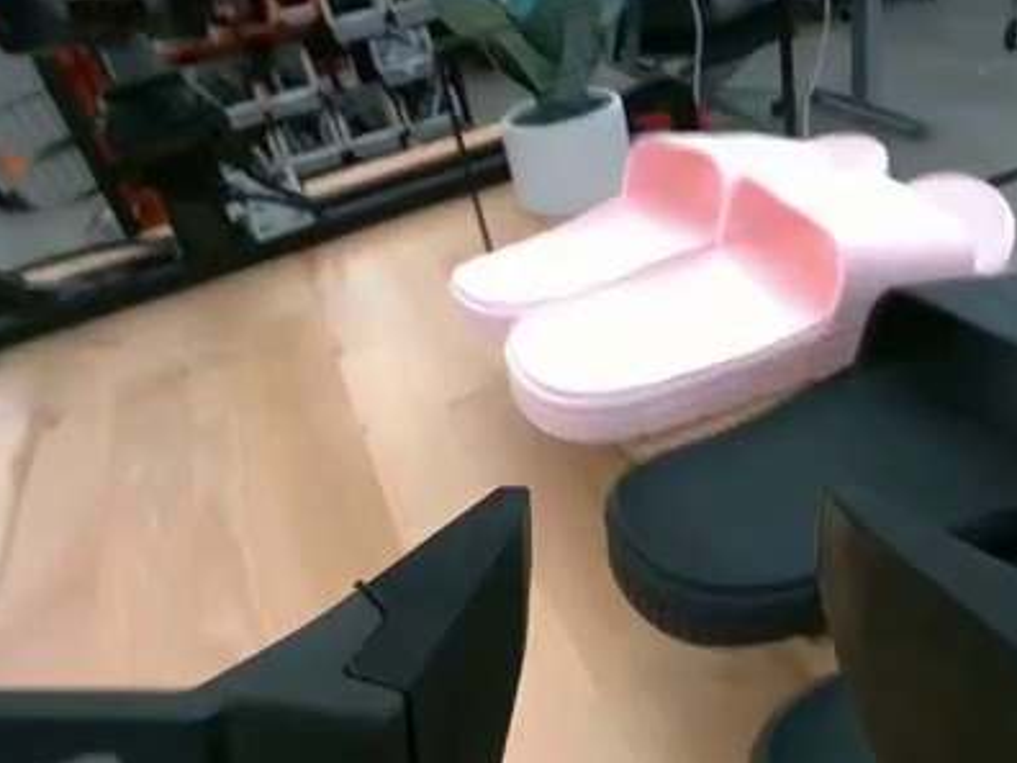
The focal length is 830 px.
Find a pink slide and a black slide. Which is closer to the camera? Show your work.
Pink slide: at (653, 222), depth ≈ 43.6 cm
Black slide: at (1013, 360), depth ≈ 24.3 cm
Depths: 24.3 < 43.6
Answer: black slide
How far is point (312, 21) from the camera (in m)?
2.034
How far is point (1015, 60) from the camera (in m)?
3.261
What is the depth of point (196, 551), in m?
0.399
